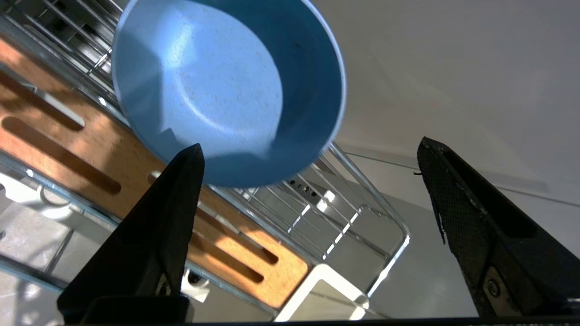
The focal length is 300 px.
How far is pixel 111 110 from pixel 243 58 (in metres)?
0.079

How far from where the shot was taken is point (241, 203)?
0.197 metres

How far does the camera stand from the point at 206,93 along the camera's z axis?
182mm

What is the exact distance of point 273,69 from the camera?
0.182 metres

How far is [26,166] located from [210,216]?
0.098 m

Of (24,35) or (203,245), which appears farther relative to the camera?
(203,245)

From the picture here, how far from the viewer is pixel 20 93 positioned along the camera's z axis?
0.143 metres

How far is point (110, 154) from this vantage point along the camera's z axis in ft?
0.523

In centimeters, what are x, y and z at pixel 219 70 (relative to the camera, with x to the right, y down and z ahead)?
(-4.3, -5.8, 17.9)

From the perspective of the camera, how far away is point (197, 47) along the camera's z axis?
172 millimetres

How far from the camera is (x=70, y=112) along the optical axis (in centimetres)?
15.0

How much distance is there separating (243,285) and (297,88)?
0.141m

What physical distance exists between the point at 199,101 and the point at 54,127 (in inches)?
2.95

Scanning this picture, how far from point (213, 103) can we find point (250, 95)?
2.4cm

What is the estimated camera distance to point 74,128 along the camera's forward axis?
152mm

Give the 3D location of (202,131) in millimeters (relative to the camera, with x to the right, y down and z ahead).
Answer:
(-55, -22, 184)

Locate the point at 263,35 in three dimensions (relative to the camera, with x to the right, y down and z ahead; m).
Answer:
(-0.016, -0.076, 0.172)

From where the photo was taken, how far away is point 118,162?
0.161m

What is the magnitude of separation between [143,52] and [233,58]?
0.161ft
